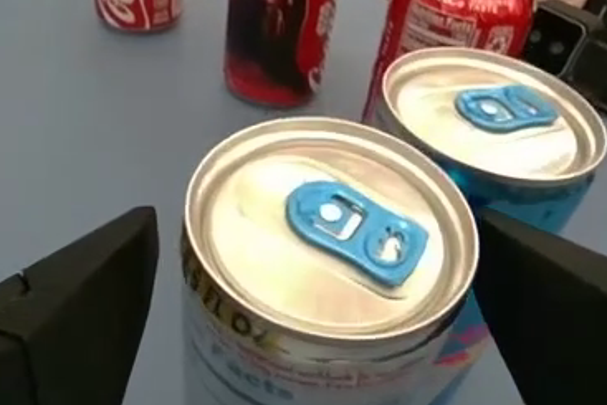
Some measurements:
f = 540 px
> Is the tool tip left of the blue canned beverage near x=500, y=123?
yes
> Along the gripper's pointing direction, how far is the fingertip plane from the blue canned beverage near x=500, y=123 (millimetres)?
Looks like 31 mm.
